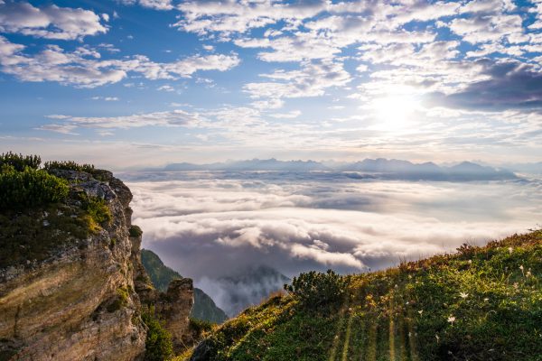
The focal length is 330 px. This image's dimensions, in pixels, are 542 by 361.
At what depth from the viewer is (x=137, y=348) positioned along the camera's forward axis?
19.3 meters

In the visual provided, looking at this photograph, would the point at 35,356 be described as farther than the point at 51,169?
No

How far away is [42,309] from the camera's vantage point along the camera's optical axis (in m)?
14.9

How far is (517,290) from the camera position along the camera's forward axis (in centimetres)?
1038

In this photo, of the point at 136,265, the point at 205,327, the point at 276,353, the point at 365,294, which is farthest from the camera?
the point at 205,327

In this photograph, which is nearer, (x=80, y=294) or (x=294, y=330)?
(x=294, y=330)

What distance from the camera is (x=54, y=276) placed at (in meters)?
15.4

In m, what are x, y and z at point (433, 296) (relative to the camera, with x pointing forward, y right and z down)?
(11.48, 5.66, 4.05)

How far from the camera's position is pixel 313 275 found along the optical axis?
585 inches

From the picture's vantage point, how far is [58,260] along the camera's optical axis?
51.1ft

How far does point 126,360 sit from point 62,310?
528cm

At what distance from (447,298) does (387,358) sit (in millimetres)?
3408

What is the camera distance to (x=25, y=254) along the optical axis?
15.0 m

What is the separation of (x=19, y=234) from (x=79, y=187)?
19.4ft

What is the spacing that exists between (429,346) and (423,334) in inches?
18.5

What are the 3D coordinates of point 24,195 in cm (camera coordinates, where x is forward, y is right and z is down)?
(1689, -1264, 77)

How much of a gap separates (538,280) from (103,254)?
1923cm

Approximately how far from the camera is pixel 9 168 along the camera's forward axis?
782 inches

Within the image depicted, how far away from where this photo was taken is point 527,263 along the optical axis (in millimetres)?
12617

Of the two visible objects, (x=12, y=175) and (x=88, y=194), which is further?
(x=88, y=194)

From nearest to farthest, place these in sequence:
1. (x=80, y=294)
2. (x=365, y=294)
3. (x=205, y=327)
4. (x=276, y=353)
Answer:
(x=276, y=353) → (x=365, y=294) → (x=80, y=294) → (x=205, y=327)

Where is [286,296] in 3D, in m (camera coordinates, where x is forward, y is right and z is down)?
(16.88, 0.81, 5.95)

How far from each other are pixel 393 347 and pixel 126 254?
18.5 m
